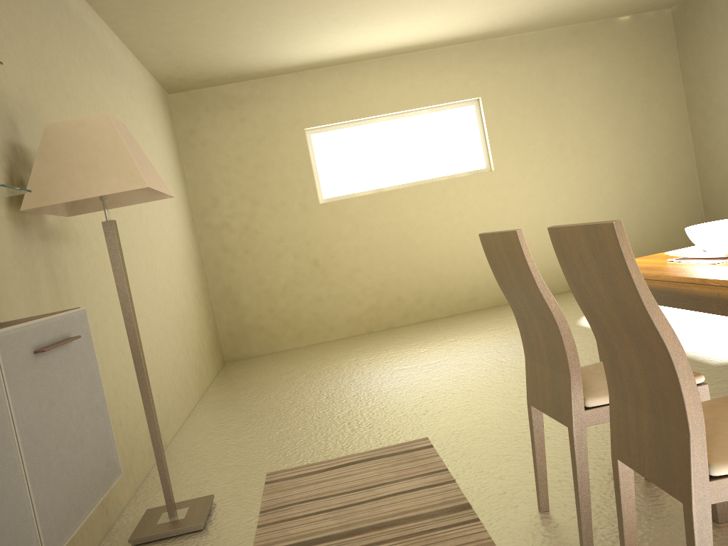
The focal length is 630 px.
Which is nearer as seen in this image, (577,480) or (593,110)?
(577,480)

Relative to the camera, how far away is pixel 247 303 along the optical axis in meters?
6.98

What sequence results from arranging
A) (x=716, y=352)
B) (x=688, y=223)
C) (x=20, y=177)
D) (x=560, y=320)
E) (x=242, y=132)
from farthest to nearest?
(x=688, y=223)
(x=242, y=132)
(x=716, y=352)
(x=20, y=177)
(x=560, y=320)

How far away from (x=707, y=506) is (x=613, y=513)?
88 cm

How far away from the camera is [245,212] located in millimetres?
6941

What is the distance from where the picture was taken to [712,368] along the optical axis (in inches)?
137

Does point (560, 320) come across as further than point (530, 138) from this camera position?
No

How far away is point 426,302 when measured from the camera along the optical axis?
23.5 feet

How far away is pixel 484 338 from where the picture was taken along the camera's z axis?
18.2ft

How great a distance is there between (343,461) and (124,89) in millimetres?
3383

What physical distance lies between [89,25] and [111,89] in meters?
0.44

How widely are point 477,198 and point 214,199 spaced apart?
116 inches

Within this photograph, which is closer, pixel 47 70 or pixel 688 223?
pixel 47 70

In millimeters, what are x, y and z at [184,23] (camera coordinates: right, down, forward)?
(-1408, -1961, 4946)

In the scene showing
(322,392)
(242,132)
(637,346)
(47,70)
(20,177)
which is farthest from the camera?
(242,132)

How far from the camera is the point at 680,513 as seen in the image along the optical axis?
6.75ft

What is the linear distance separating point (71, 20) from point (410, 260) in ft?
14.0

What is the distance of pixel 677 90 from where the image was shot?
289 inches

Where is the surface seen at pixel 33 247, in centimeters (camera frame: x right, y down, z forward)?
(-139, -11, 265)

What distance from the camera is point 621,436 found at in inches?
63.6

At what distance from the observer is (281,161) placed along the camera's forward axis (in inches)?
274

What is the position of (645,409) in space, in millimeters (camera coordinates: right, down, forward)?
(663, 322, 1484)

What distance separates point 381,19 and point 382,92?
4.29 feet
